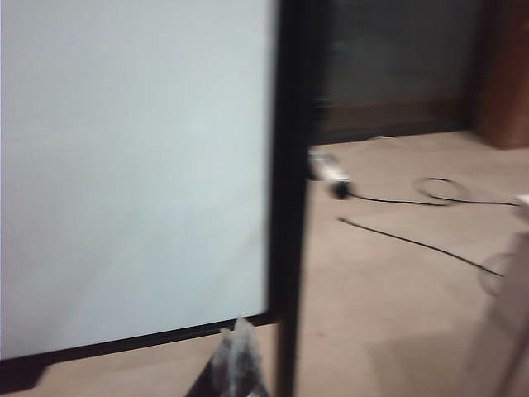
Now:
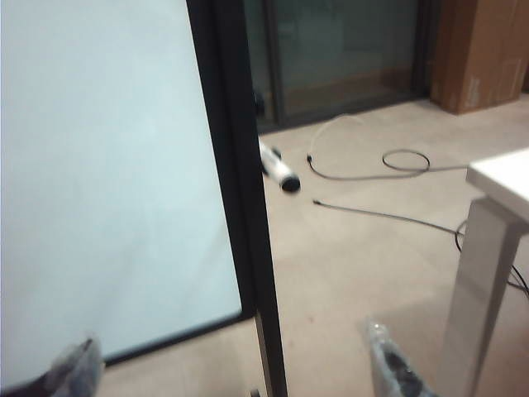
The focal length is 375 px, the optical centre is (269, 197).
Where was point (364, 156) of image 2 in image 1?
[397, 179]
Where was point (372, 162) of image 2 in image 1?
[405, 187]
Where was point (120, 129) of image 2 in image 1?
[180, 114]
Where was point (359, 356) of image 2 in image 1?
[366, 380]
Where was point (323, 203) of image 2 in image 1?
[348, 221]
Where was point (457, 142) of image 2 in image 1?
[496, 179]
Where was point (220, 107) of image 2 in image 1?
[277, 106]
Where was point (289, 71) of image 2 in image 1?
[333, 85]
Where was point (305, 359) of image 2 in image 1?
[311, 373]
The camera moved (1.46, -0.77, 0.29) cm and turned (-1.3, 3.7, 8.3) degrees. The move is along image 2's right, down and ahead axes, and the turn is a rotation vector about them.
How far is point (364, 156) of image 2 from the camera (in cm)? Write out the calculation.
Match in image 1: (397, 179)
Lens distortion: small
With the camera's turn undone = (397, 179) rotated by (1.3, -3.7, -8.3) degrees = (366, 155)
Shift in x = 366 - 364 = 2 px, too small to triangulate
Depth ~ 216.6 cm
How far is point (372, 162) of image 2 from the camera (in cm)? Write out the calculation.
Match in image 1: (405, 187)
Lens distortion: small
With the camera's turn undone = (405, 187) rotated by (1.3, -3.7, -8.3) degrees = (375, 161)
Shift in x = 375 - 372 = 3 px, too small to triangulate
Depth ~ 209.8 cm
